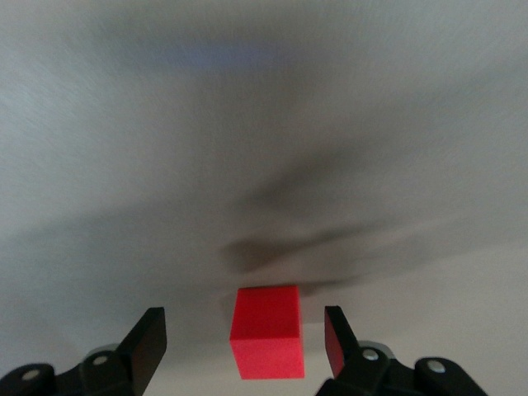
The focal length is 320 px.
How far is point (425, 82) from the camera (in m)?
0.125
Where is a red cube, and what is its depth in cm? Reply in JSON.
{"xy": [266, 330], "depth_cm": 16.5}
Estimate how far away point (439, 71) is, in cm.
12.3
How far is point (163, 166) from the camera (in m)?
0.151
